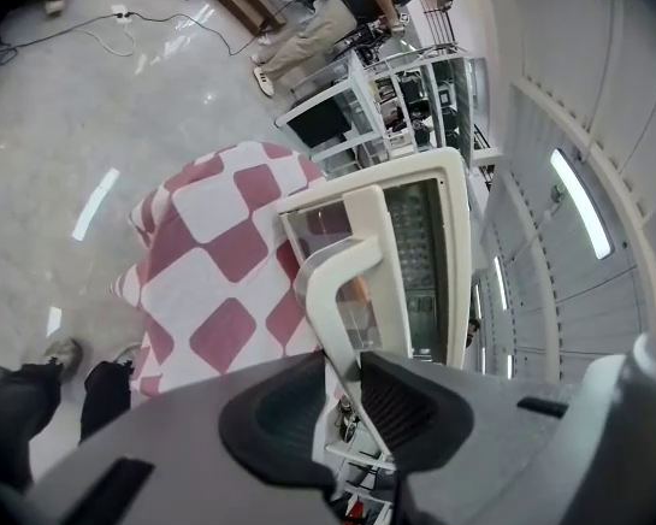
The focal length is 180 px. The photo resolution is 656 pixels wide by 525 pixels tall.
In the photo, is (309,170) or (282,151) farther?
(309,170)

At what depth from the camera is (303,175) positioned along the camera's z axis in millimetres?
371

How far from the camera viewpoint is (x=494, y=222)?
137.96 inches

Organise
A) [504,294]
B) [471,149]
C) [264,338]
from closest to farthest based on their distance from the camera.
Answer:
[264,338], [471,149], [504,294]

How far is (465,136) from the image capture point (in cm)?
192.1

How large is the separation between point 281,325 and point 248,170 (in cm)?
25.2

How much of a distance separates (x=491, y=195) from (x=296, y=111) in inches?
174.22

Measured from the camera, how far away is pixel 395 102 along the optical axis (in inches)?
106.54

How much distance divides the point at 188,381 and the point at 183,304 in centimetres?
8.7

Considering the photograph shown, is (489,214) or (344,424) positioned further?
(489,214)

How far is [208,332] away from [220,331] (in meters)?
0.02

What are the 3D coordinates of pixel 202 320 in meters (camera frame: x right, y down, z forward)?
(-0.146, 0.067, 0.184)

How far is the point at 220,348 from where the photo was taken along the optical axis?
0.640 ft

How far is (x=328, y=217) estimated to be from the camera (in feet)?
0.80

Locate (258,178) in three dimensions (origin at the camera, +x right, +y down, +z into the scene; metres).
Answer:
(-0.114, -0.135, 0.270)

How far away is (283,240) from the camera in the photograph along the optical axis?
0.31 m

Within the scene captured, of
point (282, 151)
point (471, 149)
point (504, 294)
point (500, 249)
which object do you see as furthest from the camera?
point (500, 249)

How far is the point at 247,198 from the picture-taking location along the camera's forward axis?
25.2 cm

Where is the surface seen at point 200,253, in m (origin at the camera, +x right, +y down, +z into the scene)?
(-0.150, -0.011, 0.191)

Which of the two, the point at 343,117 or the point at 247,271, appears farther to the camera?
the point at 343,117

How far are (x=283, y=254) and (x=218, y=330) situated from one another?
156 millimetres

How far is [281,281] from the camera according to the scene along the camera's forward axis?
29.5 cm
